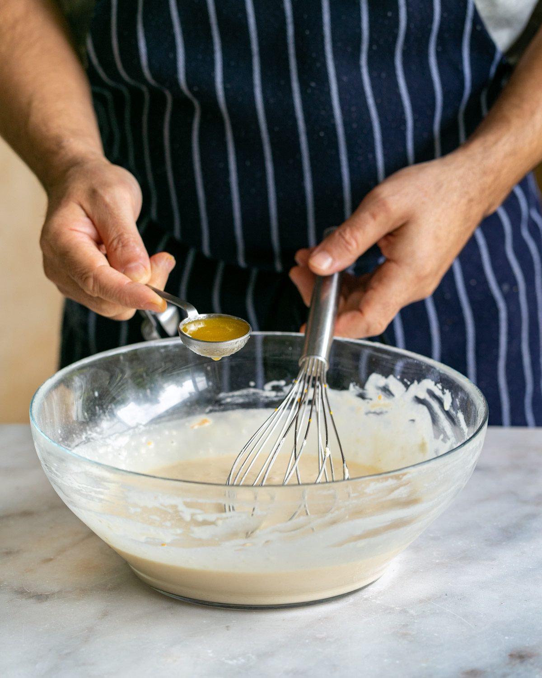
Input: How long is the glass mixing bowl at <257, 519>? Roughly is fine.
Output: 25 centimeters
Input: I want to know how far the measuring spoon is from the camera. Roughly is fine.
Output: 77 centimeters
